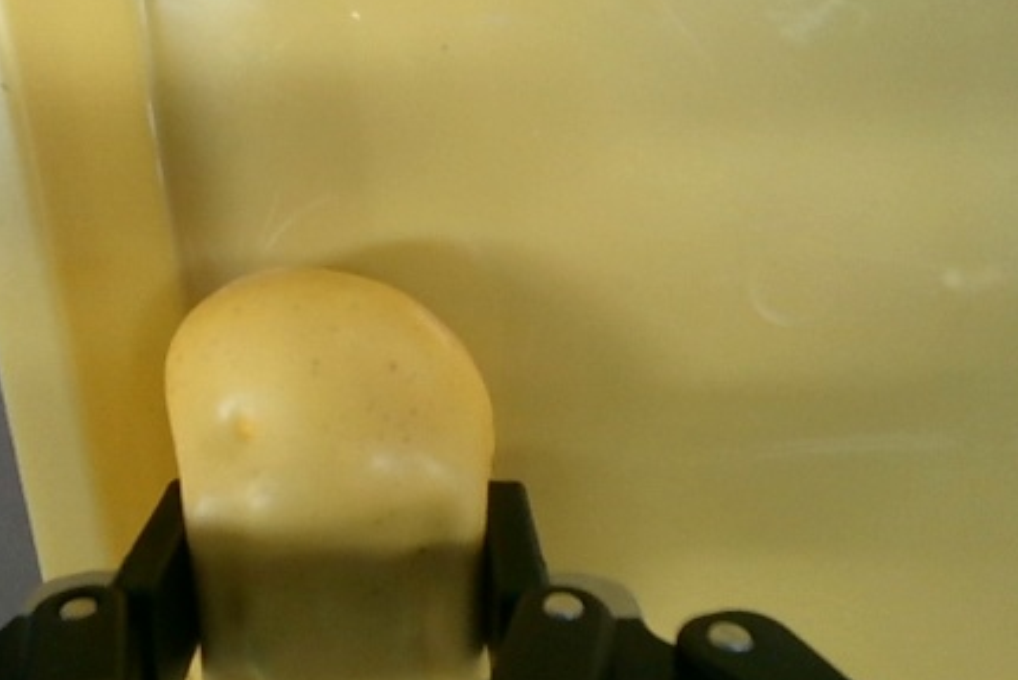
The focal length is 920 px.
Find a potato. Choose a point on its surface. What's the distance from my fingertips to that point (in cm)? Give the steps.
Where the fingertips would meet: at (347, 570), depth ≈ 16.4 cm
Potato: at (330, 413), depth ≈ 13.3 cm
Ahead = object depth - fingertip depth = 13.3 - 16.4 = -3.1 cm
Right of the fingertips ≈ 0.0 cm
Down from the fingertips ≈ -3.5 cm
Distance = √(ahead² + right² + down²) = √((-3.1)² + 0.0² + (-3.5)²) = 4.7 cm
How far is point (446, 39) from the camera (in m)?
0.170
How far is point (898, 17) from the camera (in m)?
0.158
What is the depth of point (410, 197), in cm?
17.8
